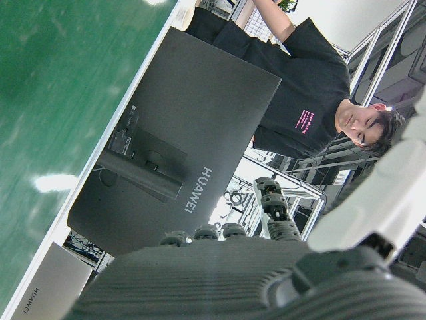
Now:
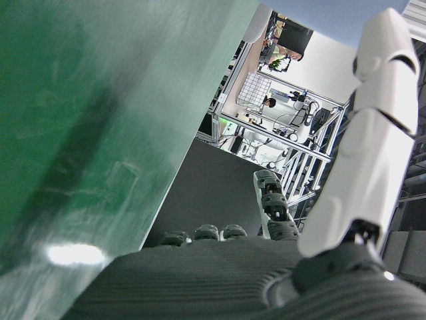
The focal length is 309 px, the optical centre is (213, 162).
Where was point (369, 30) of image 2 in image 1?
out of view
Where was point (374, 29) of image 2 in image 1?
out of view
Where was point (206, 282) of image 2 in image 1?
moved
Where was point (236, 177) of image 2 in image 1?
[234, 78]
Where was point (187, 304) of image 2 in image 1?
moved
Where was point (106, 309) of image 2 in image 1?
on the gripper
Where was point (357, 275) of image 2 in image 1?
on the gripper
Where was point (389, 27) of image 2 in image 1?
out of view
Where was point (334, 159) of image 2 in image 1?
on the gripper
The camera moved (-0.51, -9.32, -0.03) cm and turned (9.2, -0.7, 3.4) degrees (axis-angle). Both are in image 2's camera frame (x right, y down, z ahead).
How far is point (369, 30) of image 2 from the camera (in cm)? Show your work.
Match in image 1: out of view, so can't triangulate
Depth ≈ 9.1 cm
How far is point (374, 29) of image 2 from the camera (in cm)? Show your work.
Match in image 1: out of view, so can't triangulate
Depth ≈ 8.9 cm
